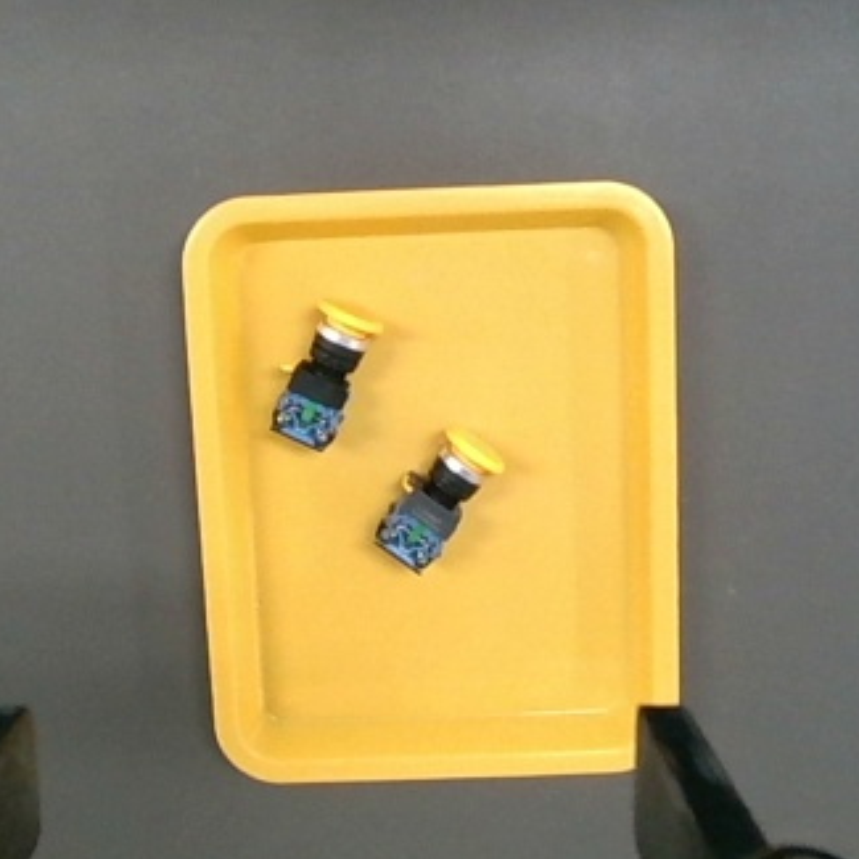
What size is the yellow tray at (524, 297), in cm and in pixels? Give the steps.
Physical size ≈ 33.1 cm
Edges: (425, 191), (449, 775)
Size in pixels = √((449 - 425)² + (775 - 191)²) = 584 px
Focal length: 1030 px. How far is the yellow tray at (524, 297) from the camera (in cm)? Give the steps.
Depth = focal length × physical size / size in pixels = 1030 × 33.1 / 584 = 58.4 cm
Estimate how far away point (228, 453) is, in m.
0.58
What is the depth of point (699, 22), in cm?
56.0
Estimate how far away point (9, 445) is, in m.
0.60
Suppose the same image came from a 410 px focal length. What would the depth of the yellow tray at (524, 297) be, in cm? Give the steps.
Depth = focal length × physical size / size in pixels = 410 × 33.1 / 584 = 23.2 cm
